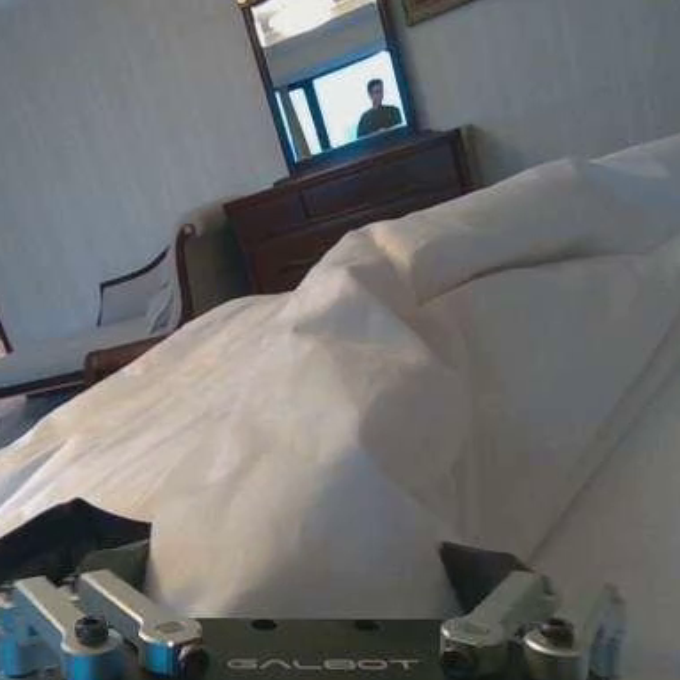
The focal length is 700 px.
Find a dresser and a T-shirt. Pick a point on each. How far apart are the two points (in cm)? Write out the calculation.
Dresser: pixel (286, 224), depth: about 330.3 cm
T-shirt: pixel (382, 118), depth: about 339.9 cm
Offset across the image: about 72.7 cm
Depth offset = 339.9 - 330.3 = 9.6 cm
Total distance = sqrt(offset across the image^2 + depth offset^2) = sqrt(72.7^2 + 9.6^2) = 73.3 cm
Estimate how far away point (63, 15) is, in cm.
377.3
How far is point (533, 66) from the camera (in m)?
3.12
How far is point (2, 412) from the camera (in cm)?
458.6
